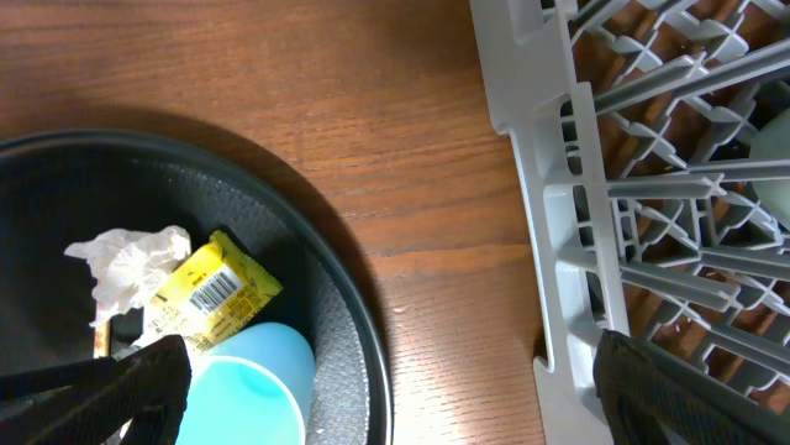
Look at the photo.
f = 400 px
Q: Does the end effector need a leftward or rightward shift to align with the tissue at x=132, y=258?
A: left
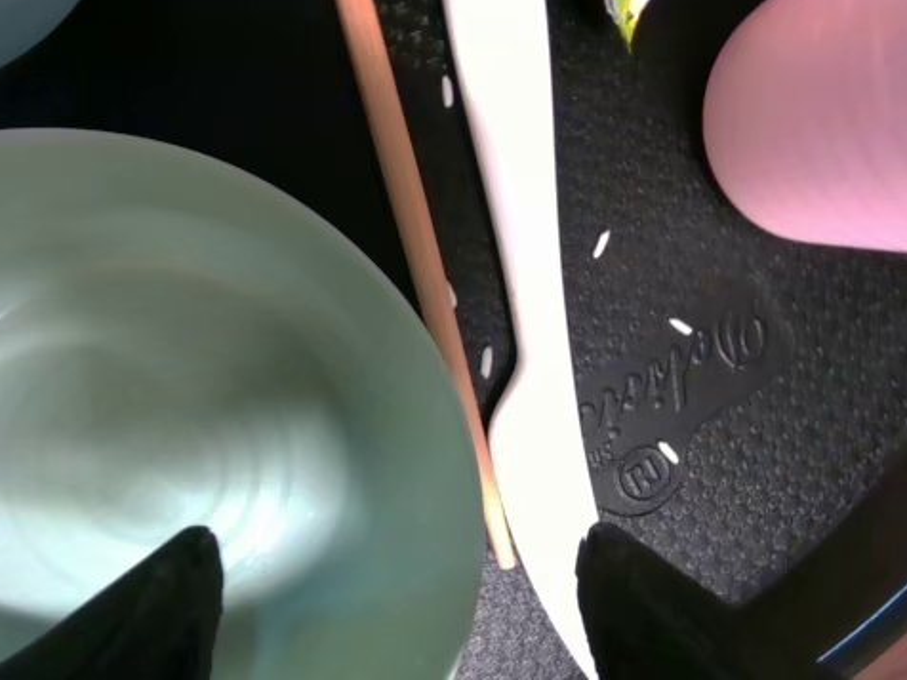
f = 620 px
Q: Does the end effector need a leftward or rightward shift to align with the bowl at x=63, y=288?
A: left
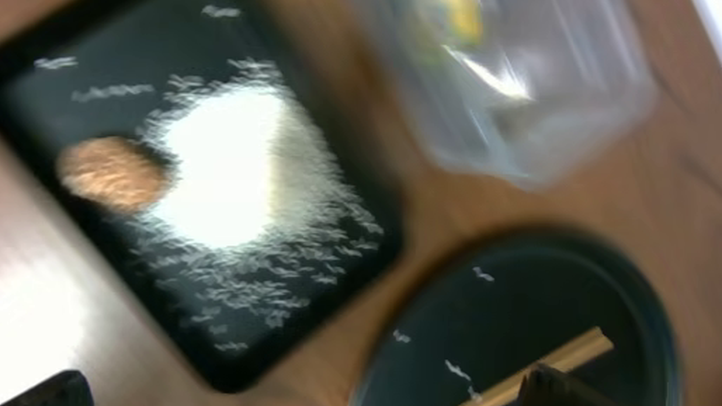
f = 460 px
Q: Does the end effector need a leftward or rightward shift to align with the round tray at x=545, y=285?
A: right
